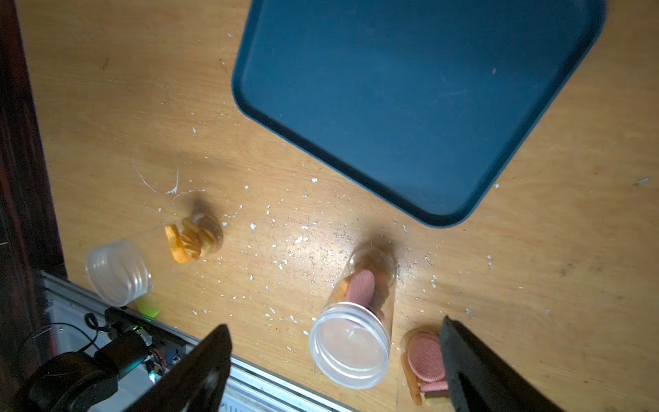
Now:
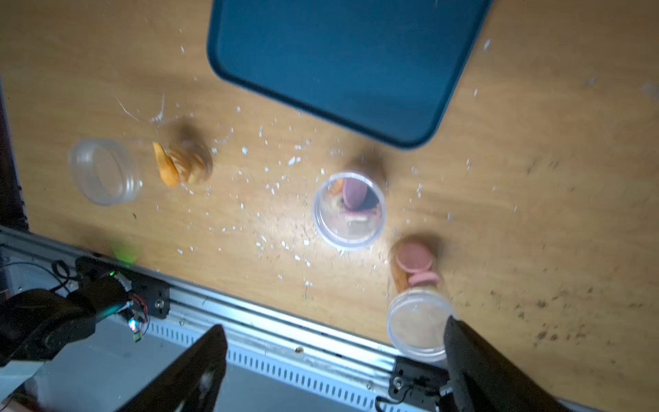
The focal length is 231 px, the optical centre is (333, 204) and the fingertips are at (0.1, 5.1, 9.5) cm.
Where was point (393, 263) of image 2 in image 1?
[405, 360]
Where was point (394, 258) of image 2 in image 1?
[406, 355]
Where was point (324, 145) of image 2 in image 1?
[331, 227]
